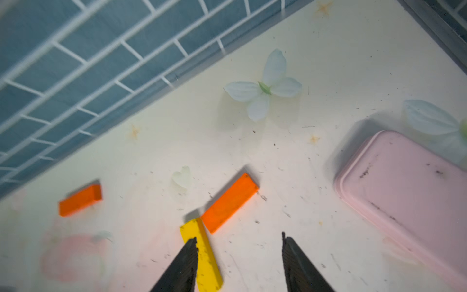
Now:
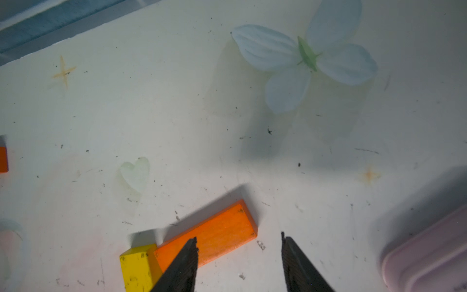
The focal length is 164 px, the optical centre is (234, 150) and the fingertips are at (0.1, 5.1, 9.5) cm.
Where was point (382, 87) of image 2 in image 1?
[307, 93]
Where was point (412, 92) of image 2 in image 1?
[322, 91]
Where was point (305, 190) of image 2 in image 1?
[281, 157]
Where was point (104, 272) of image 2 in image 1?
[169, 247]
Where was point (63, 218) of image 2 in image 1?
[139, 219]
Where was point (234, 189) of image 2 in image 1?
[241, 169]
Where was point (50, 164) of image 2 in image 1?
[129, 187]
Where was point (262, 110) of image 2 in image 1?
[248, 122]
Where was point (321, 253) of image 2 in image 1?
[300, 191]
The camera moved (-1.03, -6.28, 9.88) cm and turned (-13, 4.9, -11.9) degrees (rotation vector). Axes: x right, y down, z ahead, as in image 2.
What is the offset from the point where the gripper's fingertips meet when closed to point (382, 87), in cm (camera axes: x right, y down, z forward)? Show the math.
Same point in image 1: (307, 93)
Lens distortion: small
Without the rotation = (307, 93) rotated by (13, -4.9, 11.9) degrees = (312, 67)
Disparity in x = 312 − 382 = -70 px
Pixels from centre = 312 − 234 = 78 px
Depth = (focal length × move right − pixels from centre × move ahead) ÷ disparity = (164 × (-1.03) − 78 × 9.88) ÷ (-70) = (-168.92 − 770.64) ÷ (-70) = -939.56 ÷ (-70) = 13.4 cm
Right of the camera ≈ 12.1 cm
Down from the camera ≈ -4.8 cm
Offset = (right, down, depth) − fingertips = (12.1, -4.8, 13.4) − (0.1, 5.1, 9.5) = (12.0, -9.9, 3.9) cm
Between the fingers? no
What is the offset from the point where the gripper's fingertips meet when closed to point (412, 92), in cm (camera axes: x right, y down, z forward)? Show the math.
Same point in image 1: (322, 91)
Lens distortion: small
Without the rotation = (322, 91) rotated by (13, -4.9, 11.9) degrees = (327, 69)
Disparity in x = 327 − 412 = -85 px
Pixels from centre = 327 − 234 = 93 px
Depth = (focal length × move right − pixels from centre × move ahead) ÷ disparity = (164 × (-1.03) − 93 × 9.88) ÷ (-85) = (-168.92 − 918.84) ÷ (-85) = -1087.76 ÷ (-85) = 12.8 cm
Right of the camera ≈ 13.9 cm
Down from the camera ≈ -4.3 cm
Offset = (right, down, depth) − fingertips = (13.9, -4.3, 12.8) − (0.1, 5.1, 9.5) = (13.8, -9.4, 3.3) cm
Between the fingers? no
